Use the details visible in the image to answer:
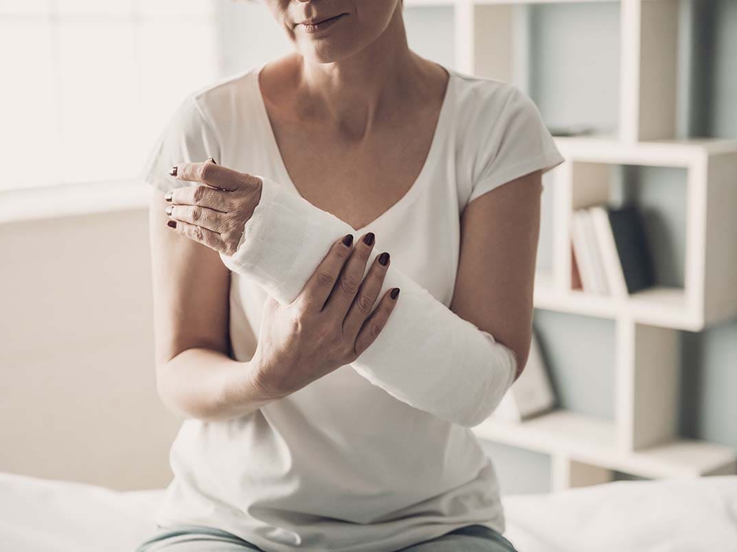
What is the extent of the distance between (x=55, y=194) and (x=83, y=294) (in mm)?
342

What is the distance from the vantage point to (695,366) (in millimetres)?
2600

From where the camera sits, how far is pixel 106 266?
294cm

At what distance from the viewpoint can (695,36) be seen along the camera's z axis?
244 centimetres

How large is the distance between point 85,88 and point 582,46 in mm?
1483

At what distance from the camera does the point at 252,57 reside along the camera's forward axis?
136 inches

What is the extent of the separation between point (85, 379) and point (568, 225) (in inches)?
55.6

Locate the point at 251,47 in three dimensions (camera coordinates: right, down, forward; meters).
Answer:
(-0.39, -0.77, 3.44)

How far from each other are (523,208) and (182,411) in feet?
1.66

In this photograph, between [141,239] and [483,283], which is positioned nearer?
[483,283]

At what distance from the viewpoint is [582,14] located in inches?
104

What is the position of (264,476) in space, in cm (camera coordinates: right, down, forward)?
(-13, 24, 125)

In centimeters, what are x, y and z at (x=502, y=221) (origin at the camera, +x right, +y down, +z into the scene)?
(17, -7, 132)

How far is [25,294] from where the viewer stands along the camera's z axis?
2751 mm

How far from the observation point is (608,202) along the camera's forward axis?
263 cm

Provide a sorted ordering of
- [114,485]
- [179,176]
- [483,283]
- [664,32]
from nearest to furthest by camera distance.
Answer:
[179,176] → [483,283] → [664,32] → [114,485]

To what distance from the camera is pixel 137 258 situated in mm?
3023

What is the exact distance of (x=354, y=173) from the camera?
1348mm

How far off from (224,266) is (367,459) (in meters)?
0.30

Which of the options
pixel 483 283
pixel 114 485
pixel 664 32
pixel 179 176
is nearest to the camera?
pixel 179 176

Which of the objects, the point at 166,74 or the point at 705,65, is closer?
the point at 705,65

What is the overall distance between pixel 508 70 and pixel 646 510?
1.44m
